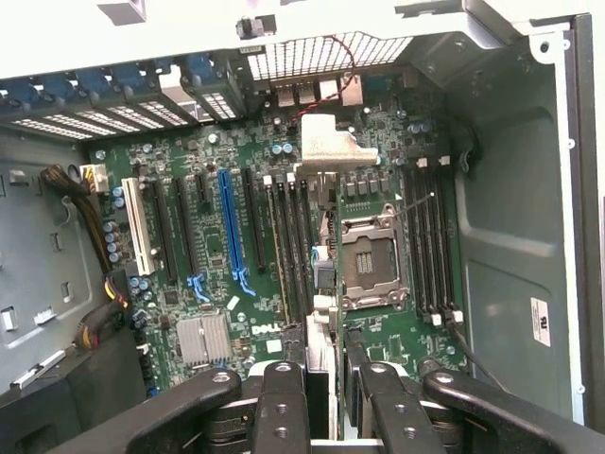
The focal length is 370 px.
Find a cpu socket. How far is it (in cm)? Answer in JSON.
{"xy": [374, 270], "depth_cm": 34.5}
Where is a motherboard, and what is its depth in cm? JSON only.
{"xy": [209, 208], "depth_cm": 33.5}
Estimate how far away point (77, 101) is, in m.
0.22
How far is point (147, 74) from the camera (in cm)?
21.8
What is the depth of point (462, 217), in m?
0.34
